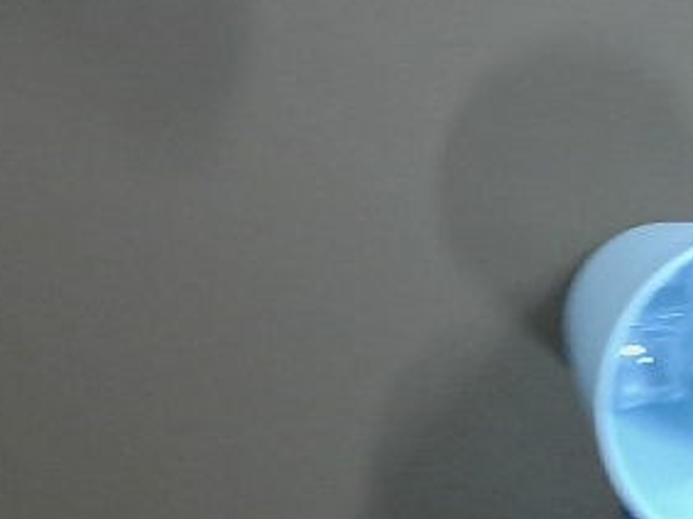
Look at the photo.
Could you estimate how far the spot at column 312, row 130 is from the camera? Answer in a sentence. I'd say 12.7 inches.
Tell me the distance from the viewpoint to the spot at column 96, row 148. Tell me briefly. Close to 12.6 inches.
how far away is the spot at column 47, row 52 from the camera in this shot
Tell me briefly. Around 12.4 inches.
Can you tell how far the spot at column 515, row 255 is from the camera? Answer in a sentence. It's about 13.0 inches away.
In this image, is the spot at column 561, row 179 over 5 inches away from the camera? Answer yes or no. Yes
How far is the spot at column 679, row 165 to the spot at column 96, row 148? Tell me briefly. 6.5 inches or so.
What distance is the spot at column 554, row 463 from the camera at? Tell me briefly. Around 13.4 inches.
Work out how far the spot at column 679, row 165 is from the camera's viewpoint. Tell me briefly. Maybe 12.9 inches.
